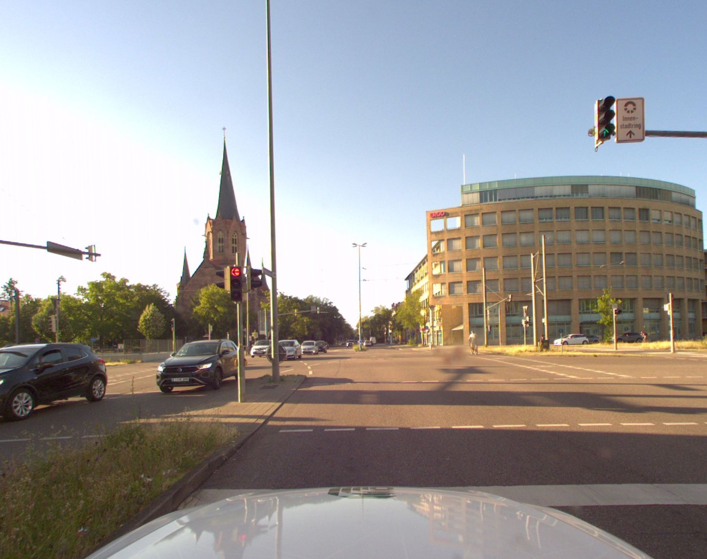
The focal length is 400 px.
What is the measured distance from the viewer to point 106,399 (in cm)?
1128

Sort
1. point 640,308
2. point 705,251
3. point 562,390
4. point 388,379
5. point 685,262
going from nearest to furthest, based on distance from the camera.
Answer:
point 562,390, point 388,379, point 640,308, point 685,262, point 705,251

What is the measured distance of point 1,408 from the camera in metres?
8.22

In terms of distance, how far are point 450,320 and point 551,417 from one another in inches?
2757

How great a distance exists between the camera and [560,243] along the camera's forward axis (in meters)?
62.5

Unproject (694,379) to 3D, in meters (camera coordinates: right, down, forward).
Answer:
(10.18, 2.96, 11.60)

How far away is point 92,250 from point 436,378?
64.5ft

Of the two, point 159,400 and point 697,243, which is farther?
point 697,243

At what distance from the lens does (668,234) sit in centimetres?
6593

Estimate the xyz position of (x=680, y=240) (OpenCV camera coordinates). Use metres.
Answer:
(53.94, -6.09, 67.25)

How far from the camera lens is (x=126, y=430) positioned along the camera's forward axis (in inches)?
191

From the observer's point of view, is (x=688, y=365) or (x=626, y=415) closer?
(x=626, y=415)

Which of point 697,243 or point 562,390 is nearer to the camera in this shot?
point 562,390

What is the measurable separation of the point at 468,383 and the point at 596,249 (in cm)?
6131

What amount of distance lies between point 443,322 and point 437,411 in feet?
228

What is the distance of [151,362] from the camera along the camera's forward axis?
30.9m

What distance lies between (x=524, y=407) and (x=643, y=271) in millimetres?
69373

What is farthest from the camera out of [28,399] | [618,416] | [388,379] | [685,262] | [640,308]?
[685,262]

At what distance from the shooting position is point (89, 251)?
22.0 metres

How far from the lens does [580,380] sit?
11907mm

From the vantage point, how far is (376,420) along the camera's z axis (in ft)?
22.9

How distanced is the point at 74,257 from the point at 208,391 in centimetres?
1373

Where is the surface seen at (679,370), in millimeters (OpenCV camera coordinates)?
(11919, 3281, 14262)
